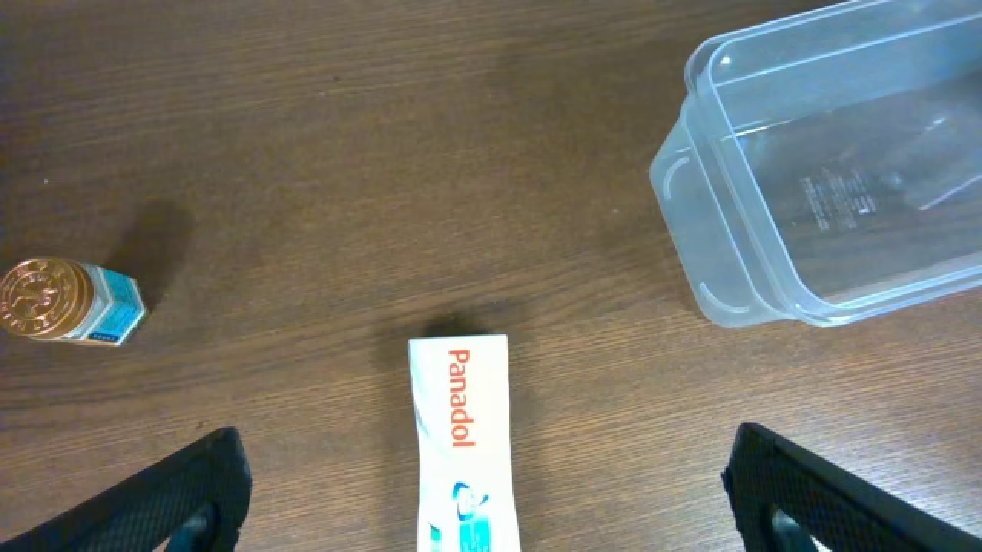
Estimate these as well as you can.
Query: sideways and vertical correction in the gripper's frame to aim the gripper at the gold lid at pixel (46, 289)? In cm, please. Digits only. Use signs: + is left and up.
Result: +20.9, -3.5
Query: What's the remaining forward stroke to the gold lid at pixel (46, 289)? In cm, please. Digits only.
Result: 13.4
